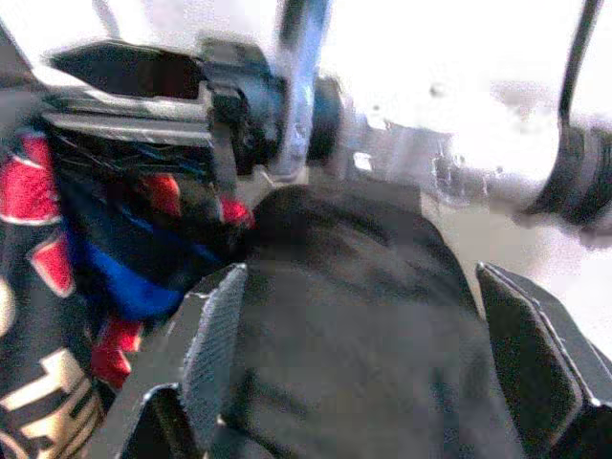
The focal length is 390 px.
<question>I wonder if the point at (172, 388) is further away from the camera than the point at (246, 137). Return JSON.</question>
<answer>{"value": false}</answer>
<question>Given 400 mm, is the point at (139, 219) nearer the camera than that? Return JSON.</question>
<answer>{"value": true}</answer>
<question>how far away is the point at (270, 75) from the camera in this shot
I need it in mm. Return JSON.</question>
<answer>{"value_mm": 156}</answer>
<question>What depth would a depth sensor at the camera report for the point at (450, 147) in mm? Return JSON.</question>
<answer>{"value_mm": 174}</answer>
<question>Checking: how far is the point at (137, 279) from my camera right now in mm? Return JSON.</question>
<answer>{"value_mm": 177}</answer>
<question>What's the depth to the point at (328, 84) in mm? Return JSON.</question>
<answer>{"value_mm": 167}</answer>
